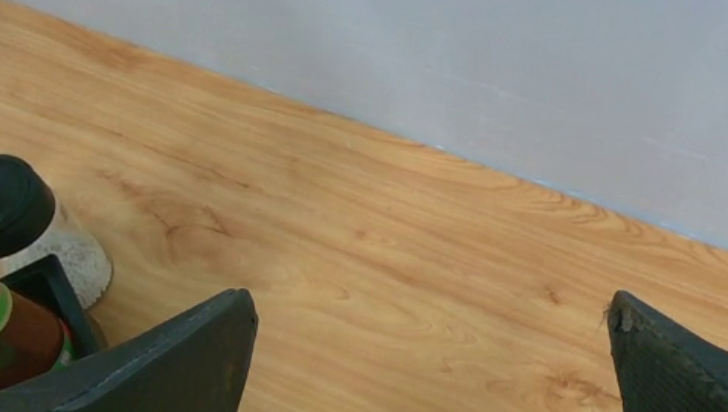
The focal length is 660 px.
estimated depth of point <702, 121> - 0.389 metres
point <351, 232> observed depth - 0.504 metres
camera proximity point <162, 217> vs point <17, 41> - point <162, 217>
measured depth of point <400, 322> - 0.460 metres
